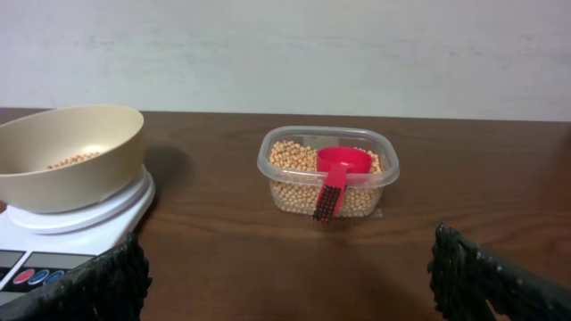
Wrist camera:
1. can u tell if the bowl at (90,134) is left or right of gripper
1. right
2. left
2. left
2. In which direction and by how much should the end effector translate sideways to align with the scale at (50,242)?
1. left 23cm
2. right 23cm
1. left 23cm
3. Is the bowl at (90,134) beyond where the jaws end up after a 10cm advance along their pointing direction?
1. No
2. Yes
2. Yes
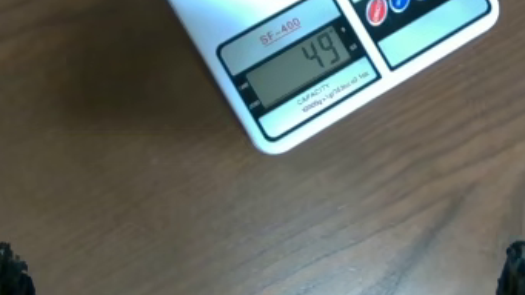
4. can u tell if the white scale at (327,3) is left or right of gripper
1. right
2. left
1. right
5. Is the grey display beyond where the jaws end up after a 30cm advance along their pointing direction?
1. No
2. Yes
1. No
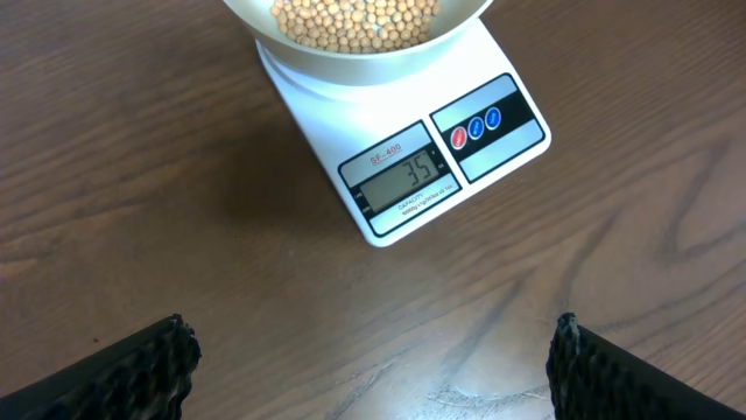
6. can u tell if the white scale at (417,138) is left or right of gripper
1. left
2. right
2. right
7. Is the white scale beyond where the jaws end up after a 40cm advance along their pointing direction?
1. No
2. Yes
1. No
